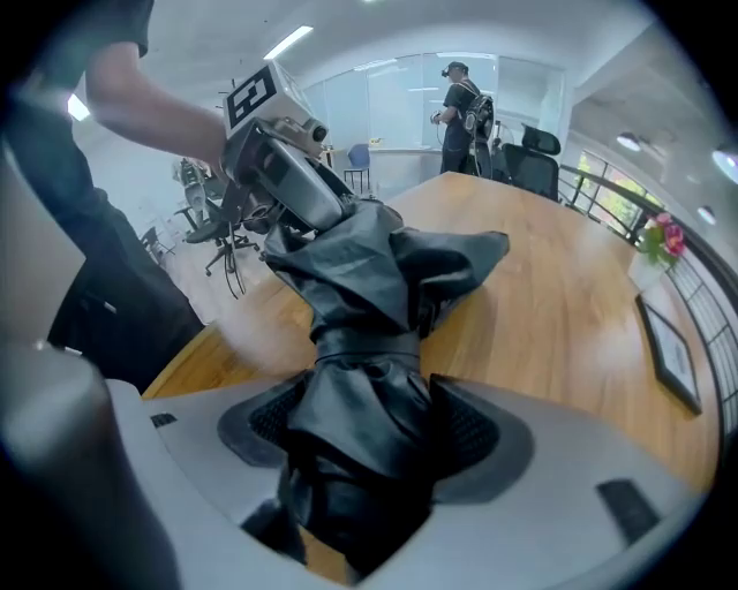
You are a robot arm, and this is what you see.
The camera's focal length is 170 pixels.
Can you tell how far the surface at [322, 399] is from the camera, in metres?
Approx. 0.079 m
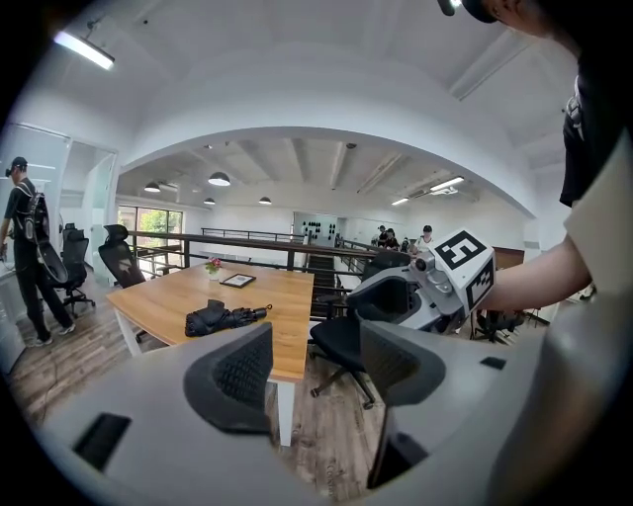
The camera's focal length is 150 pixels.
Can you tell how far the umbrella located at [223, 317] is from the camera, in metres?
Approx. 0.417 m
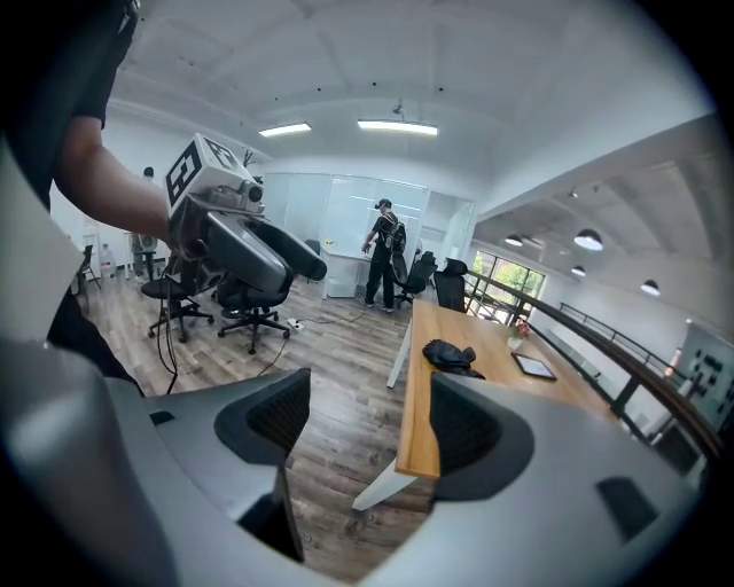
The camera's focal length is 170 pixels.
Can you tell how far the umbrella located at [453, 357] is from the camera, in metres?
Approx. 0.453 m
